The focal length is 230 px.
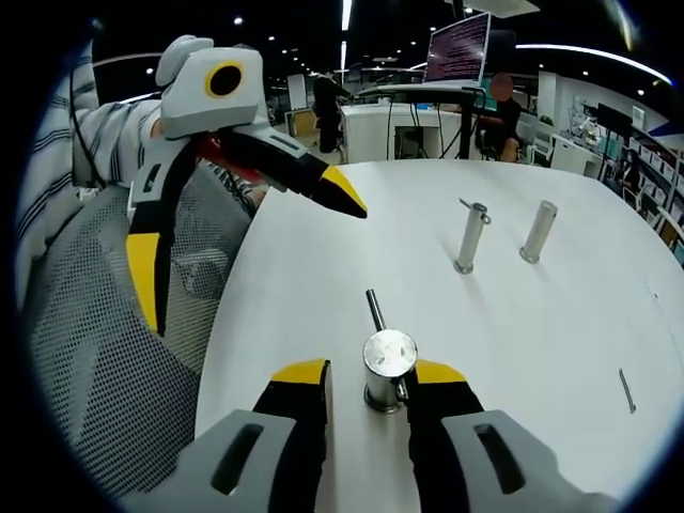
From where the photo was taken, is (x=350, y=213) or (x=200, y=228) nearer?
(x=350, y=213)

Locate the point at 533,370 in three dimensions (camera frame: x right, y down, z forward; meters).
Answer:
(0.125, 0.077, 0.109)

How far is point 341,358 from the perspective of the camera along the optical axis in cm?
14.0

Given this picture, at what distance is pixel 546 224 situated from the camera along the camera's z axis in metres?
0.158

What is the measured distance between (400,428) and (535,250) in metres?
0.206

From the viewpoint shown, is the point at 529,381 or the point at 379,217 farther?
the point at 379,217

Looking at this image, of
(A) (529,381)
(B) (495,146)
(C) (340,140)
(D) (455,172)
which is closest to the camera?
(A) (529,381)

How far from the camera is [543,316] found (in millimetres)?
140

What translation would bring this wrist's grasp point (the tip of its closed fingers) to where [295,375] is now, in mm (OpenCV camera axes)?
(-32, -10, -34)

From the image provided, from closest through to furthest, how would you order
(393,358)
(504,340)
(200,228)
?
(393,358)
(504,340)
(200,228)

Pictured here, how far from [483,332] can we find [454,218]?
0.158 meters

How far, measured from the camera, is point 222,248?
244 millimetres

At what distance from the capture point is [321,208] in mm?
297

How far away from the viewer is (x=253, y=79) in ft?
0.361

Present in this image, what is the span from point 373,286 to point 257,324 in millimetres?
100

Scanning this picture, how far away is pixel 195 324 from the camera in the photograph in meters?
0.177

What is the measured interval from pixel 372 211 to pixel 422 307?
154 mm

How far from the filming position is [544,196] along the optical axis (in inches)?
12.20

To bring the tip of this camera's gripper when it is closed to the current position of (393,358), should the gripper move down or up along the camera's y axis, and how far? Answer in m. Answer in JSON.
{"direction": "up", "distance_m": 0.029}

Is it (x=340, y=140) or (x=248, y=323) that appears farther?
(x=340, y=140)

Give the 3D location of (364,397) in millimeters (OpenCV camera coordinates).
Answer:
(5, 80, 117)

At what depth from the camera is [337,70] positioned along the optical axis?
3.734 metres

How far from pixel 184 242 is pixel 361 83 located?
18.030 feet

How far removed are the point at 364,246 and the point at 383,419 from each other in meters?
0.160

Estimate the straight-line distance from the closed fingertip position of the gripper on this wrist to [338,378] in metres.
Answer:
0.020

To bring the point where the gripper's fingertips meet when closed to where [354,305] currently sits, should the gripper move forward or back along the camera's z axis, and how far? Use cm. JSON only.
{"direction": "forward", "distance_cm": 4.8}

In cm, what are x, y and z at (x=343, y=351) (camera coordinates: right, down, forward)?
(-0.8, 6.0, 14.4)
